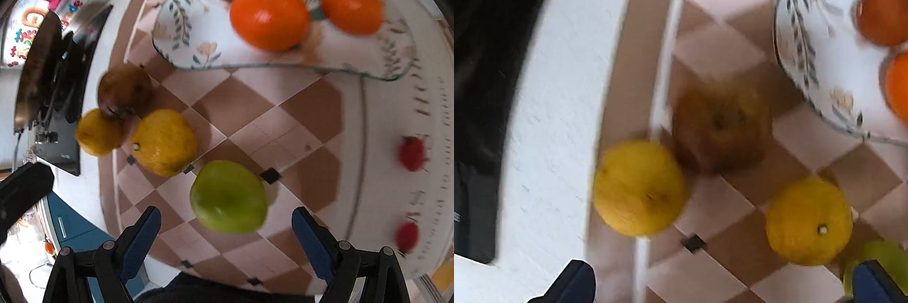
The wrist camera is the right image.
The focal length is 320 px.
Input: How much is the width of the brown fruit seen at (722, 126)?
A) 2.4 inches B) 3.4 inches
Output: A) 2.4 inches
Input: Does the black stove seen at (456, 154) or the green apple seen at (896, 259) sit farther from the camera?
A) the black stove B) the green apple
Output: A) the black stove
